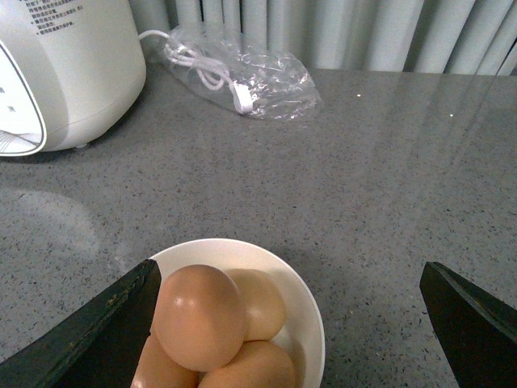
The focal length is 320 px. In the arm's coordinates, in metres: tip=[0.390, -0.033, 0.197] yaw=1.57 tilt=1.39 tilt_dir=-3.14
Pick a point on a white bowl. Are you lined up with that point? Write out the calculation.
White bowl: pixel (302, 335)
Spot straight below the gripper: (279, 374)
Error right in the image ≈ 0.013 m
Error up in the image ≈ 0.023 m
Image right, in the arm's axes = (cos(yaw), sin(yaw)) = (cos(1.57), sin(1.57)) = (0.001, 1.000)
Image up, in the arm's axes = (-sin(yaw), cos(yaw)) = (-1.000, 0.001)
Move = error right × image right + error up × image up = 0.013 × (0.001, 1.000) + 0.023 × (-1.000, 0.001) = (-0.023, 0.013) m
Target = tip + move = (0.390, -0.033) + (-0.023, 0.013) = (0.367, -0.020) m
Length of the move = √((-0.023)² + 0.013²) = 0.026 m
Lined up (within 0.02 m)? 0.026 ≥ 0.02, so no
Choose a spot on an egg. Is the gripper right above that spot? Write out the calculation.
Egg: pixel (199, 313)
Spot straight below the gripper: (279, 374)
Error right in the image ≈ -0.033 m
Error up in the image ≈ 0.007 m
Image right, in the arm's axes = (cos(yaw), sin(yaw)) = (cos(1.57), sin(1.57)) = (0.001, 1.000)
Image up, in the arm's axes = (-sin(yaw), cos(yaw)) = (-1.000, 0.001)
Move = error right × image right + error up × image up = -0.033 × (0.001, 1.000) + 0.007 × (-1.000, 0.001) = (-0.007, -0.033) m
Target = tip + move = (0.390, -0.033) + (-0.007, -0.033) = (0.383, -0.066) m
Length of the move = √((-0.007)² + (-0.033)²) = 0.034 m
Lined up (within 0.02 m)? 0.034 ≥ 0.02, so no
